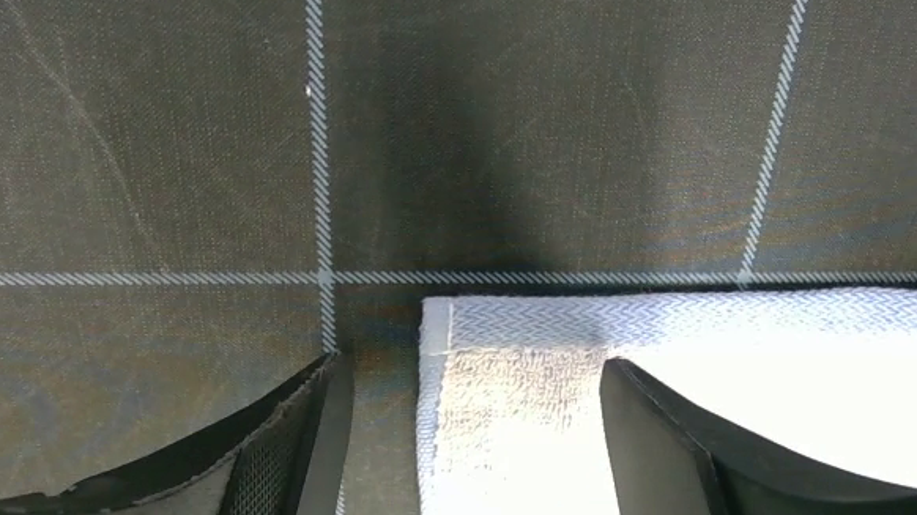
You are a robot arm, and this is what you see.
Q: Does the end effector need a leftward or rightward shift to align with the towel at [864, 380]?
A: right
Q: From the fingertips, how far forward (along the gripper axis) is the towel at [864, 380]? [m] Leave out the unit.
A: 0.006
